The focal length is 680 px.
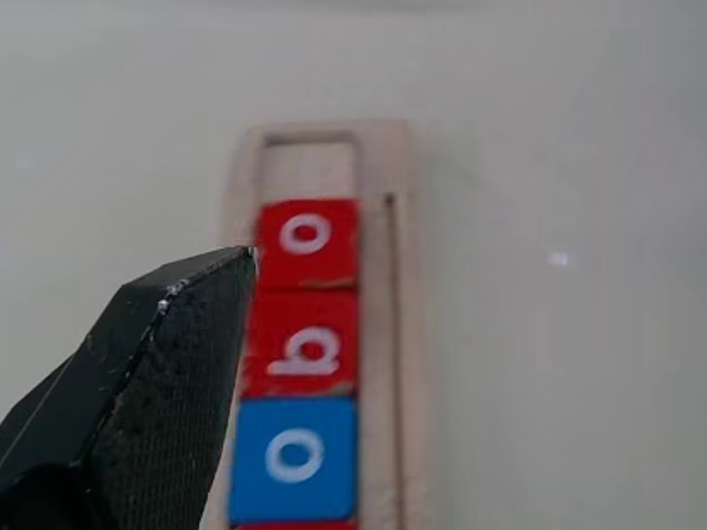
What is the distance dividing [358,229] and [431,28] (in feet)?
0.316

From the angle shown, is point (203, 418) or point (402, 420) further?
point (402, 420)

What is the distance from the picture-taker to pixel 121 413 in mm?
65

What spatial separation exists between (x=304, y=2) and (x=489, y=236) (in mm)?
125

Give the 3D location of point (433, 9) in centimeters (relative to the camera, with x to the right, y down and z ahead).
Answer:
(3.2, -10.1, 25.7)

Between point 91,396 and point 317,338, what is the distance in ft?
0.405

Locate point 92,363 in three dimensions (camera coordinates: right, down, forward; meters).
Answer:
(-0.025, 0.010, 0.068)

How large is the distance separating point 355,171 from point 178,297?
0.150 m

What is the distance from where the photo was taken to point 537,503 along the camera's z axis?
0.171m

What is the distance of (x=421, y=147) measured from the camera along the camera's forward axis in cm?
22.7

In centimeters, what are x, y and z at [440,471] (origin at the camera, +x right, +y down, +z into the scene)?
(2.3, 5.4, 17.7)

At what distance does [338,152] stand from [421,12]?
76mm

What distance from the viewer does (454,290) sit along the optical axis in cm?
20.2

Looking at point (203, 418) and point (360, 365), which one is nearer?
point (203, 418)

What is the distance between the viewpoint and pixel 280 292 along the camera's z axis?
194 millimetres

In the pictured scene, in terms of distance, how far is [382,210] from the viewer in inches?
8.38

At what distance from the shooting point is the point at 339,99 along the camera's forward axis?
0.238m

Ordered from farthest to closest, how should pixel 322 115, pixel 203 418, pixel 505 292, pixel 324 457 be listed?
pixel 322 115 → pixel 505 292 → pixel 324 457 → pixel 203 418

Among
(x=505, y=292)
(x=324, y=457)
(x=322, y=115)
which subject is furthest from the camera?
(x=322, y=115)

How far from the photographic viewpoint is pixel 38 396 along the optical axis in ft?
0.219

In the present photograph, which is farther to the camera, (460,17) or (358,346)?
(460,17)

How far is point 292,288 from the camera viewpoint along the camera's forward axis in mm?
194
